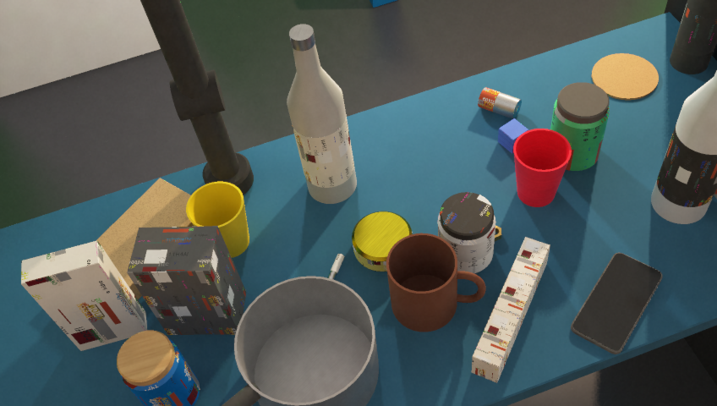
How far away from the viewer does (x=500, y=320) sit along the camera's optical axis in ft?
3.092

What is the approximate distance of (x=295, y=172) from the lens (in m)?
1.182

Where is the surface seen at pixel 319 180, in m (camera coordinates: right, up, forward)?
(-0.057, 0.033, 1.096)

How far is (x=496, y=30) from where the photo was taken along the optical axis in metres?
2.299

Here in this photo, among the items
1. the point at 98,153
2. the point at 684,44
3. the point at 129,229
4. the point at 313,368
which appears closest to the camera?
the point at 313,368

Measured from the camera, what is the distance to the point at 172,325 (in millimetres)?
1007

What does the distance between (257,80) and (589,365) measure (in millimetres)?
1560

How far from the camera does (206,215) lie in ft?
3.573

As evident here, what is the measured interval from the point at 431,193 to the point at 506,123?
0.160 meters

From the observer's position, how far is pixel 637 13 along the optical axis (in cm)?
228.5

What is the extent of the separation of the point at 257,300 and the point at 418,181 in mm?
337

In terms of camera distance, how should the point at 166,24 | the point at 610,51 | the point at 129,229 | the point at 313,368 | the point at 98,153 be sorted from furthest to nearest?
the point at 98,153, the point at 610,51, the point at 129,229, the point at 313,368, the point at 166,24

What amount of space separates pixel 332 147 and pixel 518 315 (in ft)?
1.097

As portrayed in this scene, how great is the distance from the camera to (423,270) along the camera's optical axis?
103.5 centimetres

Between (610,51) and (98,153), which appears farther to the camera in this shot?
(98,153)

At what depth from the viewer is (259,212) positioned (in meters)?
1.142

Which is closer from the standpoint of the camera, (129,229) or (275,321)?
(275,321)

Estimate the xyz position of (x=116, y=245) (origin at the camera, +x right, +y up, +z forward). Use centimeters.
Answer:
(-34.8, -6.1, 108.5)

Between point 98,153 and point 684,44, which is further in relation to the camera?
point 98,153

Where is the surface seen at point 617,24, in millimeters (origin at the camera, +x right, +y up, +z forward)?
(777, 536, 2264)

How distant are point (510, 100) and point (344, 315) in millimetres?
441

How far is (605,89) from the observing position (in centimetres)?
121.7

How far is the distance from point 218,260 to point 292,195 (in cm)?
25.0
